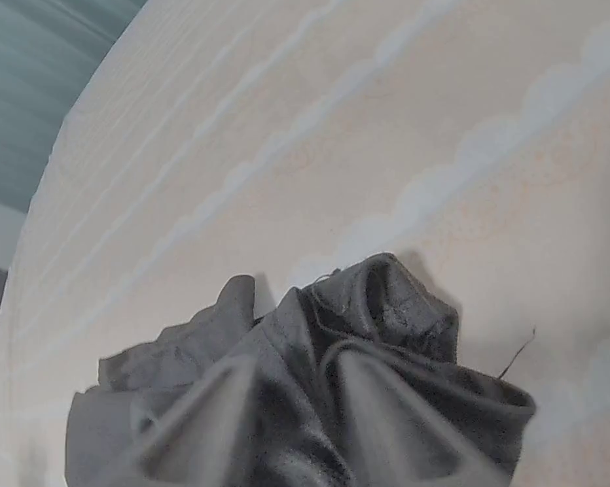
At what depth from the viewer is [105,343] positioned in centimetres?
25.1

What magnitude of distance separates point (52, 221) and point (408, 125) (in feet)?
2.273

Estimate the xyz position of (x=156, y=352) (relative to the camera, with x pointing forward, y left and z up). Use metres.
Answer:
(0.162, 0.073, -0.057)

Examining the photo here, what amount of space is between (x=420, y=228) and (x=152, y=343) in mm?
152

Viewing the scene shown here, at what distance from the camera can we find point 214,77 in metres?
0.261

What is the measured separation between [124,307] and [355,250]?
0.202 metres

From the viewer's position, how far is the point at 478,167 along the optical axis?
0.346 feet

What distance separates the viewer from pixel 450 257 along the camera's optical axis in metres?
0.105

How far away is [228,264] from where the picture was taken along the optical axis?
0.578 ft

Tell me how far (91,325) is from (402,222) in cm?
29.0

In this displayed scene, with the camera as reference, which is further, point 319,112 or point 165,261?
point 165,261

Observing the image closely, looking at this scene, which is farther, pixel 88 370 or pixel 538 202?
pixel 88 370

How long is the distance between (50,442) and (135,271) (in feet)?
0.806

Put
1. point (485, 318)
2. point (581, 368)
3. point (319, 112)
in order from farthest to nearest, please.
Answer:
point (319, 112) > point (485, 318) > point (581, 368)

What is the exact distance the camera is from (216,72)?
261 millimetres

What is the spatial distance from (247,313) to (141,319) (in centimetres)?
12.2

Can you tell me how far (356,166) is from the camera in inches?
5.48

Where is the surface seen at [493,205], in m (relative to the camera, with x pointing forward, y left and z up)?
(0.100, -0.060, 0.010)

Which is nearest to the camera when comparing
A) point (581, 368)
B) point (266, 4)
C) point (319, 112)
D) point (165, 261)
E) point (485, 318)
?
point (581, 368)

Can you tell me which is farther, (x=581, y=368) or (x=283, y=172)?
(x=283, y=172)

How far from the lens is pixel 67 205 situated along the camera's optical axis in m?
0.509

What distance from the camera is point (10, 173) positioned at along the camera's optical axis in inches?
67.79

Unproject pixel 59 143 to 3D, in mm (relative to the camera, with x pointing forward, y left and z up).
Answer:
(1010, 886, 331)
